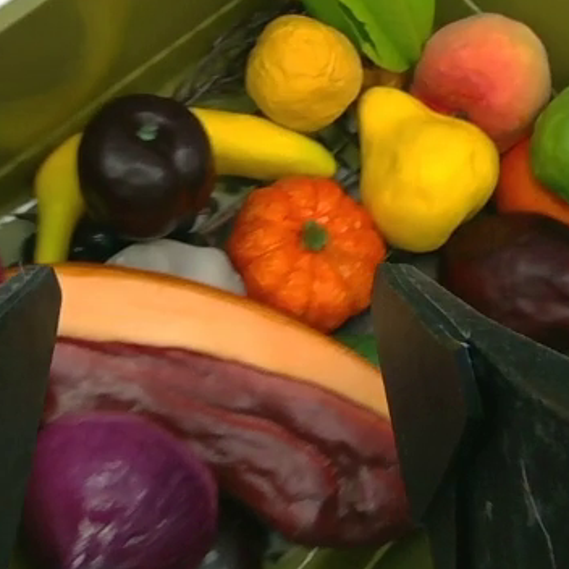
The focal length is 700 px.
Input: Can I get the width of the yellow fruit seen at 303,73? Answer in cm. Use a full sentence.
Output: The yellow fruit seen at 303,73 is roughly 5.7cm across.
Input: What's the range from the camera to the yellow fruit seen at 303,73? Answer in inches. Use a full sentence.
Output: The camera is separated from the yellow fruit seen at 303,73 by 13.6in.
